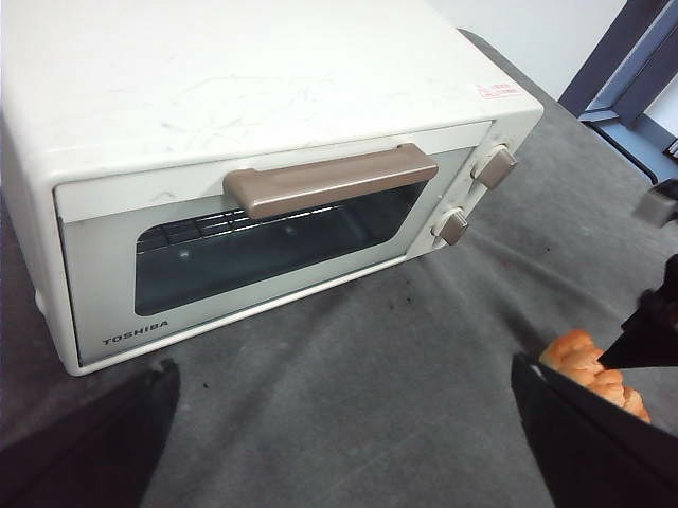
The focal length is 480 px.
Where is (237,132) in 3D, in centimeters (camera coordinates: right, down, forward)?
(-5.5, -6.1, 24.2)

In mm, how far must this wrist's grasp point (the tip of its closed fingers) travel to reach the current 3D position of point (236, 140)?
154

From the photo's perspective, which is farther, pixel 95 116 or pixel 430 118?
pixel 430 118

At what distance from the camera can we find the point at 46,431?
0.086 meters

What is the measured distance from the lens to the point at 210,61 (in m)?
0.273

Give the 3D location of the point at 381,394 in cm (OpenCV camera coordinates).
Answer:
(3.0, 11.9, 41.0)

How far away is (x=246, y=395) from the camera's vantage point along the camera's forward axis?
37.1cm

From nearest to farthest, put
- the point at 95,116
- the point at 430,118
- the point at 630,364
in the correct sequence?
the point at 95,116 < the point at 430,118 < the point at 630,364

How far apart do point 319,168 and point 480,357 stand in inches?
11.56

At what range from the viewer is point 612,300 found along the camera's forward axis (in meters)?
0.604

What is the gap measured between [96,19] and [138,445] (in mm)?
252

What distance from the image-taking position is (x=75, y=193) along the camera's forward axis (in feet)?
0.668

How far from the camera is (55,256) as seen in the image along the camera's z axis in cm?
22.7

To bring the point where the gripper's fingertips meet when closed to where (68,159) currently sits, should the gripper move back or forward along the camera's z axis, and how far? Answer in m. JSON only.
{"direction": "forward", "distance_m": 0.075}

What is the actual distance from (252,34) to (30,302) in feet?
0.842

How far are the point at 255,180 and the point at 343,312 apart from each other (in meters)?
0.233

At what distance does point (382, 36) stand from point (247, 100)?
162 millimetres

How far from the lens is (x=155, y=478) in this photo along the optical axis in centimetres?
31.5

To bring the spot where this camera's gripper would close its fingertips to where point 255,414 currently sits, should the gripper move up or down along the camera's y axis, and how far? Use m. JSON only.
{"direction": "down", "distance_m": 0.091}

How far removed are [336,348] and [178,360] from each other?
131 millimetres

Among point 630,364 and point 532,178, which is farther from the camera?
point 532,178

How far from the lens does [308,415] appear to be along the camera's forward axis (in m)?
0.377

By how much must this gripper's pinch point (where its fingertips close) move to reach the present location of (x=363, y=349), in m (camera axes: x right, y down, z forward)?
(0.014, 0.056, 0.310)

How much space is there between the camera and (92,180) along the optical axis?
8.02 inches

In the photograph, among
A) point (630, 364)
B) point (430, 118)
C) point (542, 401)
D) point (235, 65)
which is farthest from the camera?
point (630, 364)

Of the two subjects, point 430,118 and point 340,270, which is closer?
point 430,118

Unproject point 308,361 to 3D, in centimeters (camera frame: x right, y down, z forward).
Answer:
(-3.2, 9.1, 40.8)
